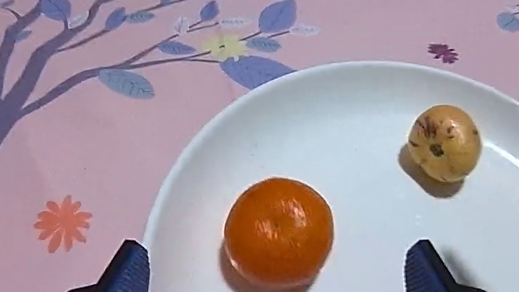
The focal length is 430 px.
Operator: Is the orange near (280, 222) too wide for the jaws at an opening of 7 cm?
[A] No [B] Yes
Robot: [A] No
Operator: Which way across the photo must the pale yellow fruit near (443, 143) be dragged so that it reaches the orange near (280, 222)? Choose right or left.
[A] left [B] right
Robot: [A] left
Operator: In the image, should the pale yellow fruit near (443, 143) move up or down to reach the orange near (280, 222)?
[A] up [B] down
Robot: [B] down
